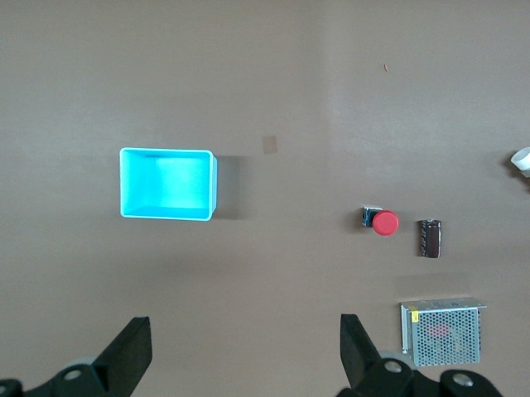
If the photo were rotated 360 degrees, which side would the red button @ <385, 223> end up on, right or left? right
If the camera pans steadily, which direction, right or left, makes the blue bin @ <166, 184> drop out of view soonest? right
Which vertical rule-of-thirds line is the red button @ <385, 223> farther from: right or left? left
